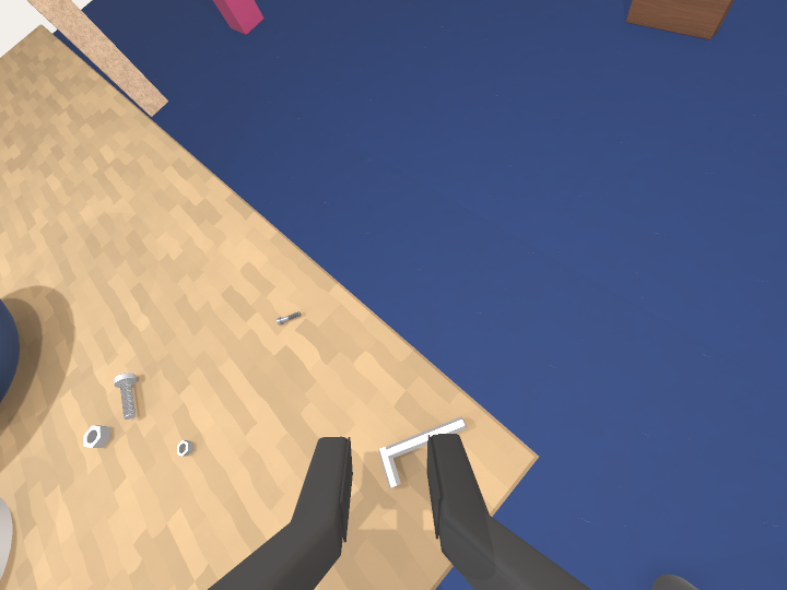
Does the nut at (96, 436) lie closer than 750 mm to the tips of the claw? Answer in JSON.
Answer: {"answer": true}
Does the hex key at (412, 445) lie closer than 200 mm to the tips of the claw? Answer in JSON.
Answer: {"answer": true}
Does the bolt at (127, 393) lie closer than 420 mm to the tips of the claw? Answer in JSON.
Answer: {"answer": true}
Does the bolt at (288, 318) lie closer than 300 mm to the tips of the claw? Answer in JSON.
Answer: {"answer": true}
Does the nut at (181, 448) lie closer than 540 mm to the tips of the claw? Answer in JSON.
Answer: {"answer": true}
